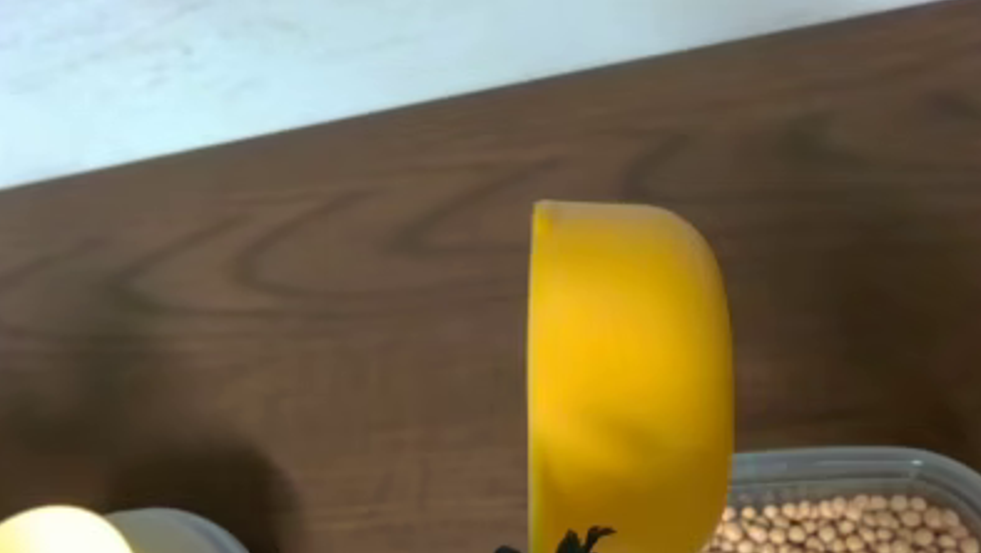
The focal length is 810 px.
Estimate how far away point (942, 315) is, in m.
0.378
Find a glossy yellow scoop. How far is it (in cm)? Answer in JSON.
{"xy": [631, 340], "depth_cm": 10.9}
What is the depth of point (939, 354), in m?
0.369
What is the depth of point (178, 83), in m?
0.501
